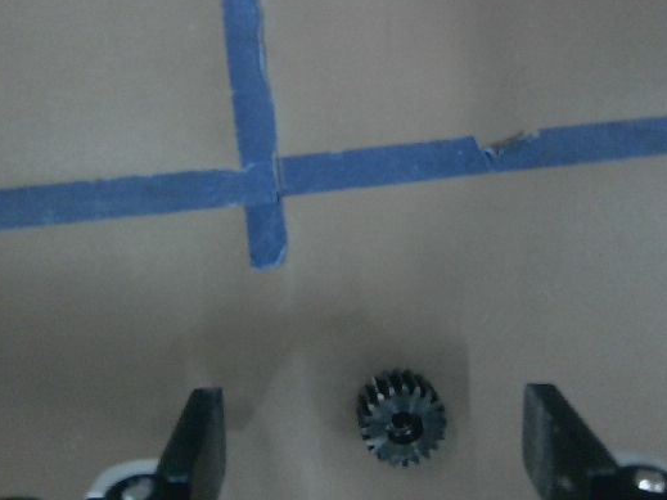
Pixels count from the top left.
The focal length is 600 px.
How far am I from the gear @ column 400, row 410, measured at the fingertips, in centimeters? 1
